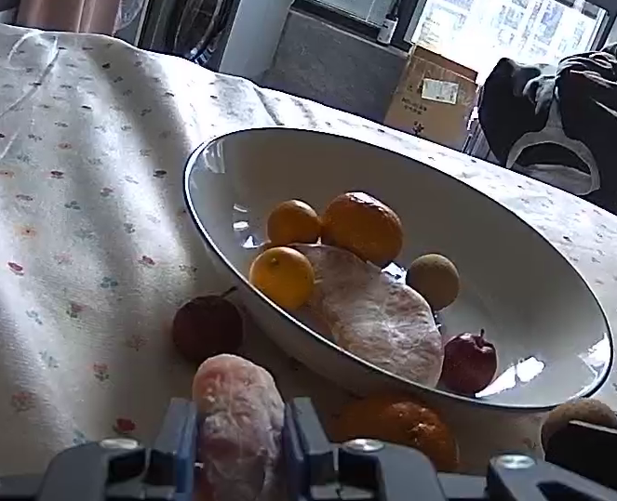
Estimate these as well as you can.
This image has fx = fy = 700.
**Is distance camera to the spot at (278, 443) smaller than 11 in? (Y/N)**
Y

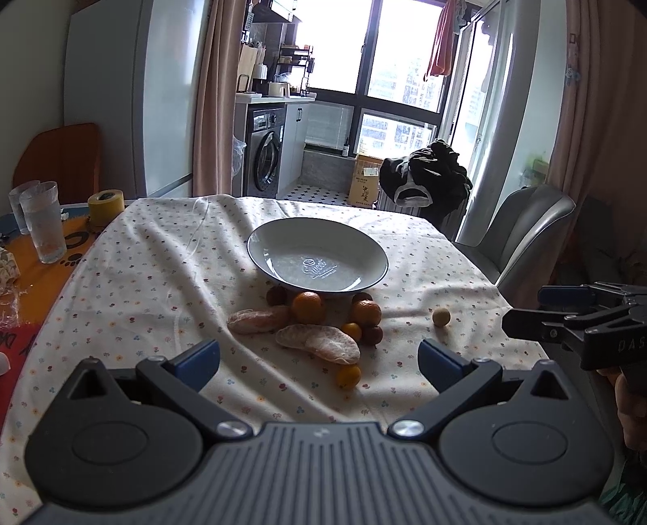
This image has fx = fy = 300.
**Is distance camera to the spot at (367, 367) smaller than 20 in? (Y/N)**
Y

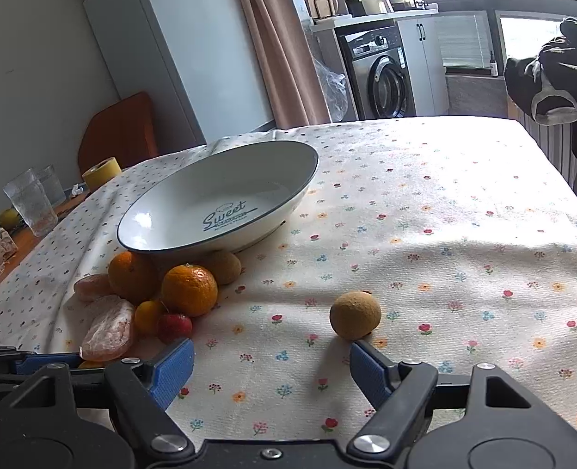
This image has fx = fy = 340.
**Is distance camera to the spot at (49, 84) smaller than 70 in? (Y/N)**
Y

